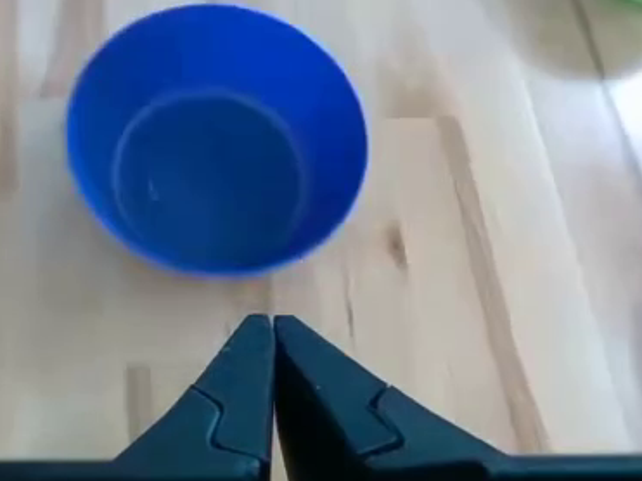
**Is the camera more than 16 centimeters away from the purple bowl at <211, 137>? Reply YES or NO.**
YES

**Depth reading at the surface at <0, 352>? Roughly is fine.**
Approximately 21 centimeters

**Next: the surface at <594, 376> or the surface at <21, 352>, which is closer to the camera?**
The surface at <21, 352>

